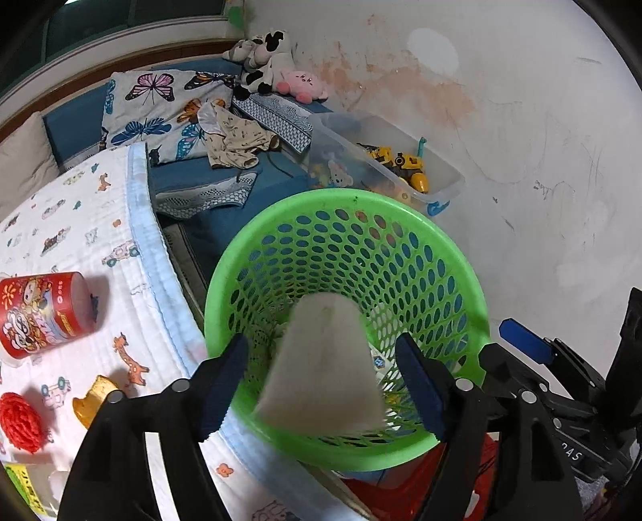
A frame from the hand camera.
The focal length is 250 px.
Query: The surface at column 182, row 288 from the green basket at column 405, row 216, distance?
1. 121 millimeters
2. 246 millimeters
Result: 2.
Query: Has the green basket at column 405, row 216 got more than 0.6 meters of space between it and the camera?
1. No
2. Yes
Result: 1.
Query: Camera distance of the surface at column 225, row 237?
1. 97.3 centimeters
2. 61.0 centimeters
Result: 2.
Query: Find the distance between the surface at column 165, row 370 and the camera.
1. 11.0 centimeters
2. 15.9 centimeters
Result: 2.
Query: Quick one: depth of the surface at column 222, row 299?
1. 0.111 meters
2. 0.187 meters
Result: 2.
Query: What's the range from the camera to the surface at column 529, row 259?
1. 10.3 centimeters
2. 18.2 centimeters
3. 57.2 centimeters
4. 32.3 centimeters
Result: 3.
